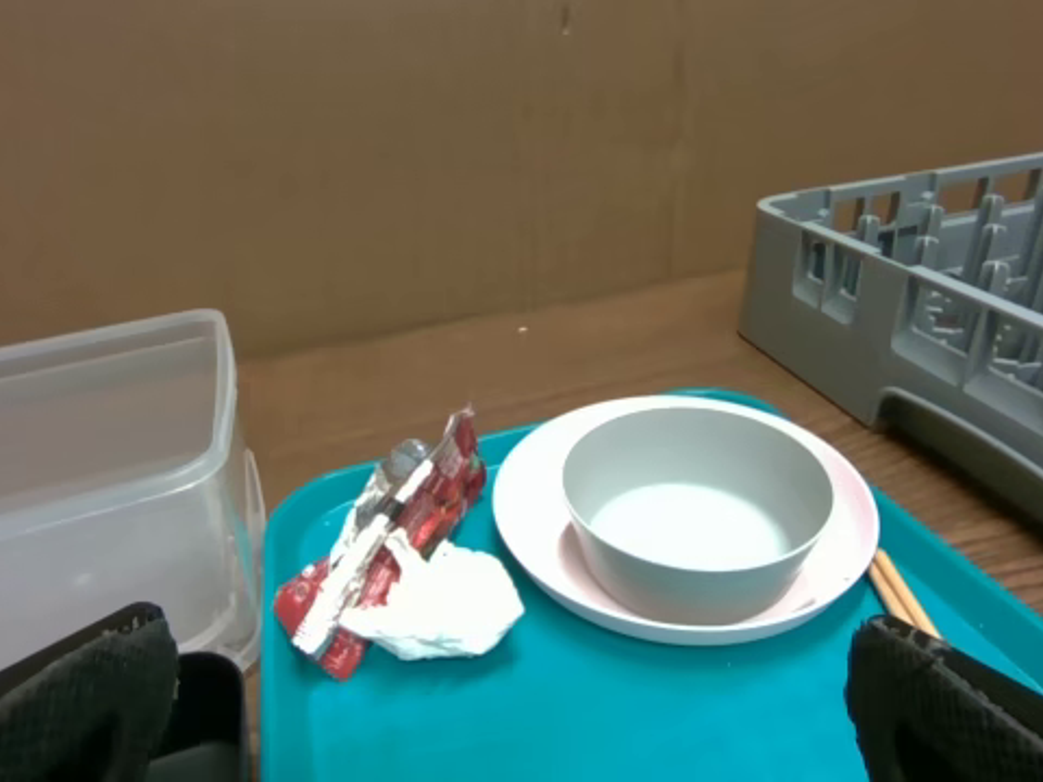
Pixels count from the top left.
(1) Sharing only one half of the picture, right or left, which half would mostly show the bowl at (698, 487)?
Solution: right
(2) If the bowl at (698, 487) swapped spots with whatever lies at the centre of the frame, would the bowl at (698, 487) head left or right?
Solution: left
